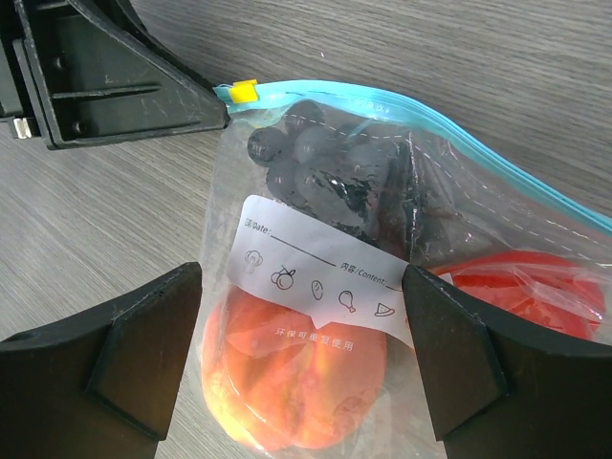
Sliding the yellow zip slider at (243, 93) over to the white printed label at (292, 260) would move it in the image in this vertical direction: down.
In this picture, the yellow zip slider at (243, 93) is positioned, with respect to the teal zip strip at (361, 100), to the left.
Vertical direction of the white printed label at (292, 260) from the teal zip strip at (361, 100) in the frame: down
